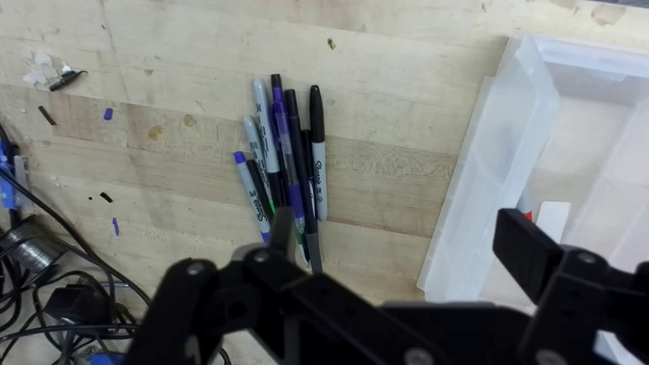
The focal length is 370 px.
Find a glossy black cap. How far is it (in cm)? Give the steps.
Position in the image: (316, 113)
Edge pixels: (314, 84), (318, 142)
Apparent size = √((318 - 314)² + (142 - 84)²) = 58 px
Physical size ≈ 5.0 cm
Distance from the camera = focal length · physical size / apparent size = 370 · 5.0 / 58 = 31.9 cm
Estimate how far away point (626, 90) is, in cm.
29.8
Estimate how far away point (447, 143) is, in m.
0.34
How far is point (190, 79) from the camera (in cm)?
33.9
